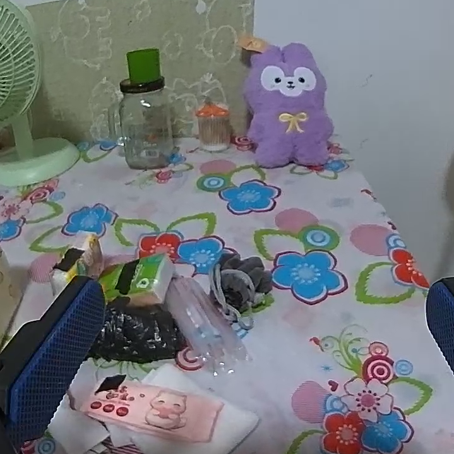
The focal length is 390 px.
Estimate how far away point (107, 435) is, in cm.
20.5
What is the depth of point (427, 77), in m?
0.729
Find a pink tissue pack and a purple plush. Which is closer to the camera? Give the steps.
Pink tissue pack: pixel (157, 410), depth ≈ 21.2 cm
Purple plush: pixel (290, 128), depth ≈ 59.8 cm
Compare the depths: 21.2 < 59.8
Answer: pink tissue pack
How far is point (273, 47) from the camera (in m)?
0.670
